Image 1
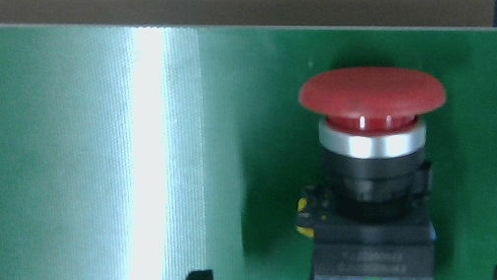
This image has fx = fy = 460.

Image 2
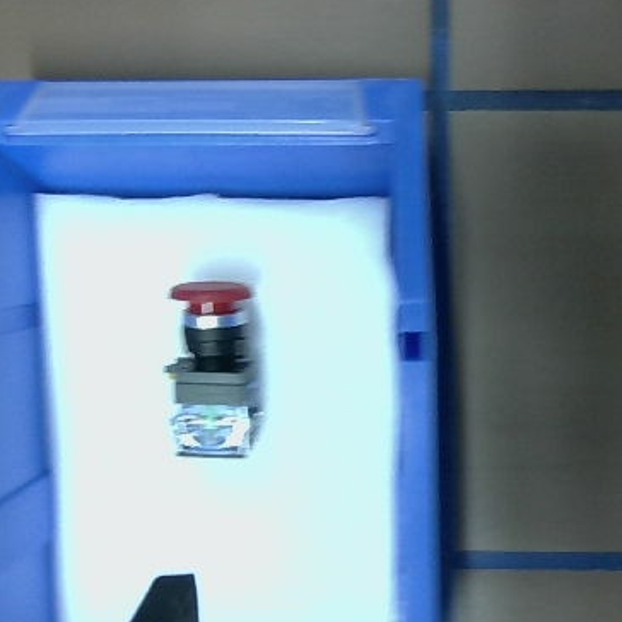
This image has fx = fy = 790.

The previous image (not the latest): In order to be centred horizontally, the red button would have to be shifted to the left.
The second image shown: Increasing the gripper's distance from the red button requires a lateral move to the right.
